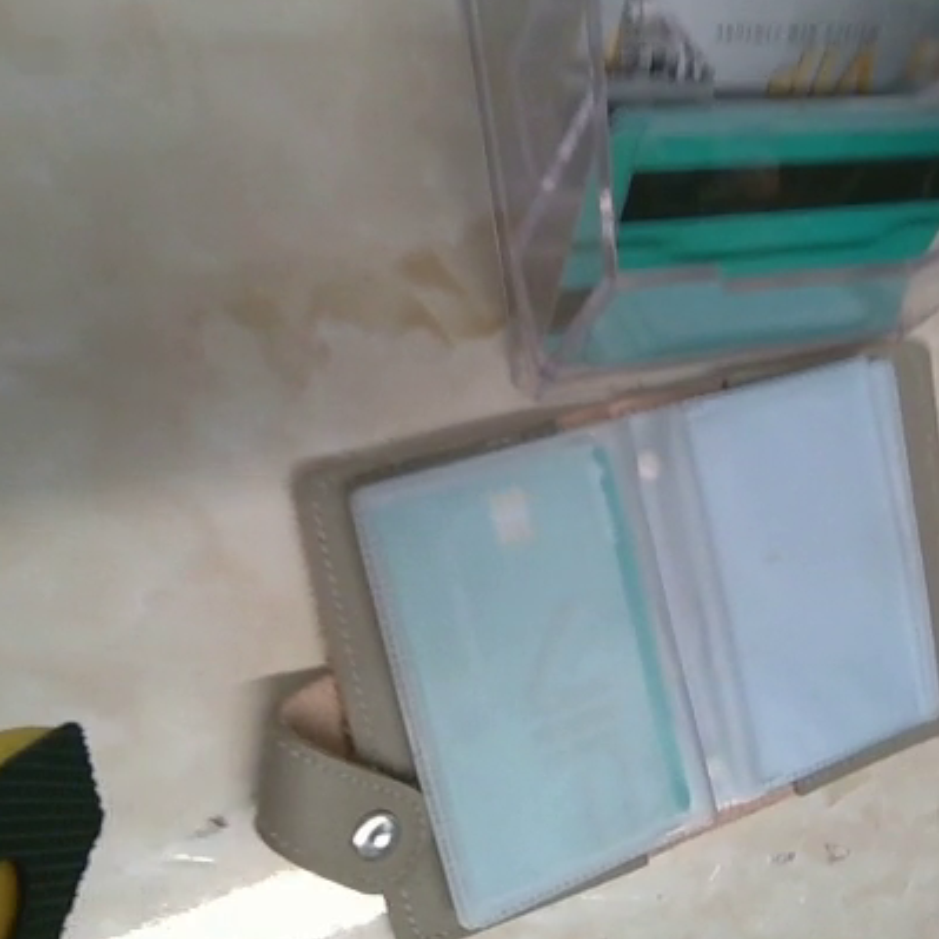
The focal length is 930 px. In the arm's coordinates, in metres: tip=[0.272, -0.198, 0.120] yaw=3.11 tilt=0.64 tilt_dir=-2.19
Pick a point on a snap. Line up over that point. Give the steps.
Snap: pixel (377, 834)
Where the gripper would land: (340, 642)
Error right in the picture ≈ 0.007 m
Error up in the picture ≈ -0.037 m
Picture right, in the arm's axes = (cos(yaw), sin(yaw)) = (cos(3.11), sin(3.11)) = (-1.000, 0.032)
Picture up, in the arm's axes = (-sin(yaw), cos(yaw)) = (-0.032, -1.000)
Move = error right × picture right + error up × picture up = 0.007 × (-1.000, 0.032) + (-0.037) × (-0.032, -1.000) = (-0.006, 0.037) m
New position = tip + move = (0.272, -0.198) + (-0.006, 0.037) = (0.266, -0.161) m
Length of the move = √((-0.006)² + 0.037²) = 0.037 m
Lined up before the move (within 0.02 m)? 0.037 ≥ 0.02, so no
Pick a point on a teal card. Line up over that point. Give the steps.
Teal card: pixel (535, 686)
Where the gripper would land: (340, 642)
Error right in the picture ≈ 0.040 m
Error up in the picture ≈ -0.010 m
Picture right, in the arm's axes = (cos(yaw), sin(yaw)) = (cos(3.11), sin(3.11)) = (-1.000, 0.032)
Picture up, in the arm's axes = (-sin(yaw), cos(yaw)) = (-0.032, -1.000)
Move = error right × picture right + error up × picture up = 0.040 × (-1.000, 0.032) + (-0.010) × (-0.032, -1.000) = (-0.040, 0.011) m
New position = tip + move = (0.272, -0.198) + (-0.040, 0.011) = (0.232, -0.187) m
Length of the move = √((-0.040)² + 0.011²) = 0.041 m
Lined up before the move (within 0.02 m)? 0.041 ≥ 0.02, so no
